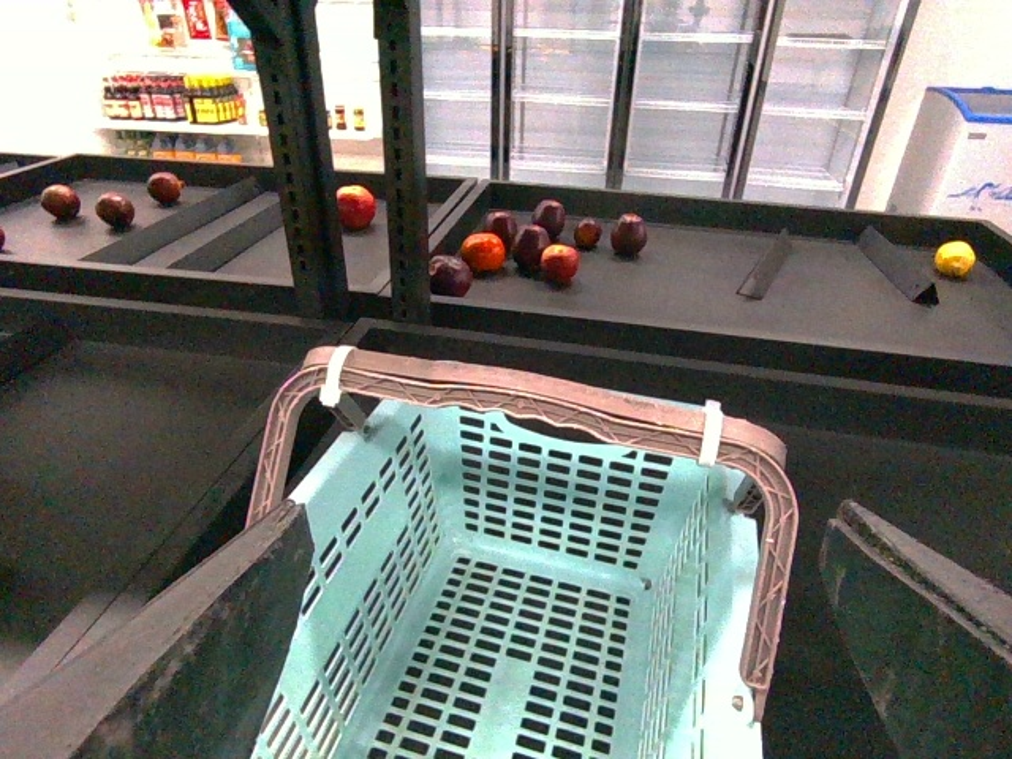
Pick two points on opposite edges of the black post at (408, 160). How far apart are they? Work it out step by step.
True span ≈ 5.0 cm
Endpoints: (384, 162), (423, 160)
Apparent span = sqrt((423 - 384)^2 + (162 - 160)^2) = 39 px
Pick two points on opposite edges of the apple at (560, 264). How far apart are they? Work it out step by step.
True span ≈ 7.3 cm
Endpoints: (540, 259), (577, 268)
Apparent span = sqrt((577 - 540)^2 + (268 - 259)^2) = 38 px
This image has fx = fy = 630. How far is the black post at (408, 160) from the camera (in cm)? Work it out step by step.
Distance from the camera = focal length * true span / apparent span = 630 * 5.0 / 39 = 80.8 cm
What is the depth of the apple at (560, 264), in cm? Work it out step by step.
Distance from the camera = focal length * true span / apparent span = 630 * 7.3 / 38 = 121.0 cm
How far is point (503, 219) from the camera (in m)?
1.338
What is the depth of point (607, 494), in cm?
56.7
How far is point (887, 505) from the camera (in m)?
0.706
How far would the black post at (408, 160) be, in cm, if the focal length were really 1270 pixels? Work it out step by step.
Distance from the camera = focal length * true span / apparent span = 1270 * 5.0 / 39 = 162.8 cm
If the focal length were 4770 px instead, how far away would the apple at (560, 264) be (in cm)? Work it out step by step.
Distance from the camera = focal length * true span / apparent span = 4770 * 7.3 / 38 = 916.3 cm
